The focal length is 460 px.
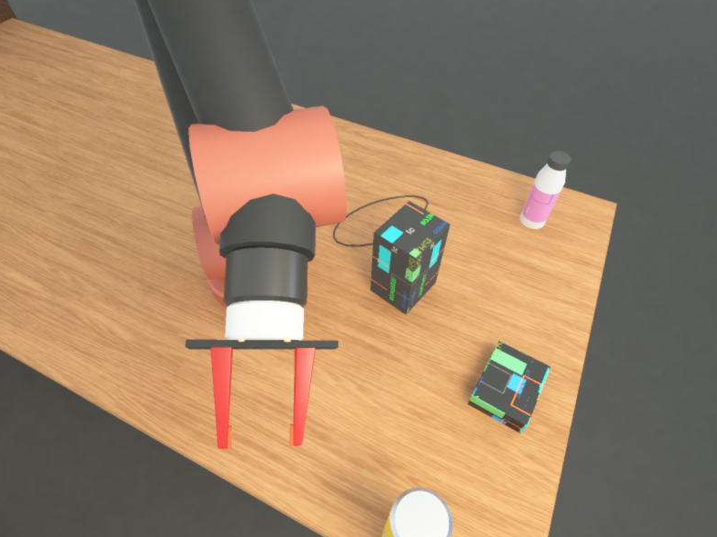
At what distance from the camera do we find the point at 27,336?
25.00 inches

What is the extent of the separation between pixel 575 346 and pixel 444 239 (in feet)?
0.785

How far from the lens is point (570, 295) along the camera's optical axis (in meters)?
0.688

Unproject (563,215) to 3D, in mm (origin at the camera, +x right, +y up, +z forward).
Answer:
(355, 91, 791)

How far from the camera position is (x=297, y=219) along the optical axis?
35.2 cm

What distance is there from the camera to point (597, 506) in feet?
3.585

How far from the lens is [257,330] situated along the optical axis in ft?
1.079

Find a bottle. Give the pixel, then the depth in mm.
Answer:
(545, 191), 707 mm

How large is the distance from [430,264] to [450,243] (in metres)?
0.140

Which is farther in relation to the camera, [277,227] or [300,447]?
[300,447]

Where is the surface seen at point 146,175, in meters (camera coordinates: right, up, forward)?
(-0.389, 0.170, 0.839)

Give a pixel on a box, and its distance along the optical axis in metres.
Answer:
(509,387), 0.568 metres

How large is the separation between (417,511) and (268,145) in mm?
323

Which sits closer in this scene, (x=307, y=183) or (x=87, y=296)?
(x=307, y=183)

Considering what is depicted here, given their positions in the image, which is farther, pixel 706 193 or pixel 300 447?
pixel 706 193

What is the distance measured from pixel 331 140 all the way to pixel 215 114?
9.0 centimetres

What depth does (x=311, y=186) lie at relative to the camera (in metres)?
0.350

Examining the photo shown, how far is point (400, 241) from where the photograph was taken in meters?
0.576

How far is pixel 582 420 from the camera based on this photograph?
121.9 cm
